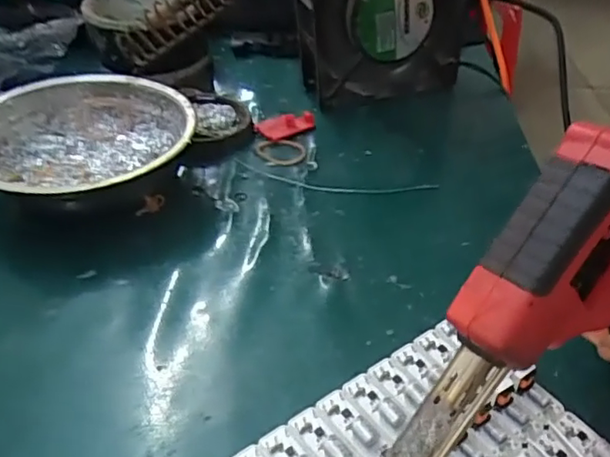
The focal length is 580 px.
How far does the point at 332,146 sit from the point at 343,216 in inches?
2.95

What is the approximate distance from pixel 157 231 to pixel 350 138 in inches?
5.87

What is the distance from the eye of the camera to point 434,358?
27.4 cm

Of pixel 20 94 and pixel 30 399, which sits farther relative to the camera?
pixel 20 94

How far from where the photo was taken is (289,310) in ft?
0.99

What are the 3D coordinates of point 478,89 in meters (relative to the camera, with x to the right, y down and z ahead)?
(0.144, -0.114, 0.485)

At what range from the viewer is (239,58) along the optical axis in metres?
0.53

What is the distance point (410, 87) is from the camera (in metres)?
0.48

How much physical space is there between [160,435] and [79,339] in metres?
0.07

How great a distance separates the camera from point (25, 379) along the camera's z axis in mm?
280

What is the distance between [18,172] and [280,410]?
0.23 m

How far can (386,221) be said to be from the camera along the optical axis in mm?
358

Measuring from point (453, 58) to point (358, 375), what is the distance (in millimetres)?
305

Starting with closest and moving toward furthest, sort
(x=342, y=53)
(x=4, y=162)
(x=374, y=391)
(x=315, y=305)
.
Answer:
(x=374, y=391) → (x=315, y=305) → (x=4, y=162) → (x=342, y=53)

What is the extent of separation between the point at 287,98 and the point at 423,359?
0.893 feet

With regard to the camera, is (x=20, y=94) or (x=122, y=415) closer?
(x=122, y=415)

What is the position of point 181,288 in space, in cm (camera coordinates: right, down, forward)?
(-6.4, 3.3, 32.3)

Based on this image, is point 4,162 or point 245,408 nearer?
point 245,408

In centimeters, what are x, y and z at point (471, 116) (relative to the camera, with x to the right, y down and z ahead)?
(13.2, -8.7, 45.9)

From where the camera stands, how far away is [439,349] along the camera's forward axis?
277mm

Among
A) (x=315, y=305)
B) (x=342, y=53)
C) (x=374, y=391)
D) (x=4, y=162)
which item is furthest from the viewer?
(x=342, y=53)

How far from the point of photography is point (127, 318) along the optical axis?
1.009 feet

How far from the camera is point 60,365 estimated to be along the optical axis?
0.28m
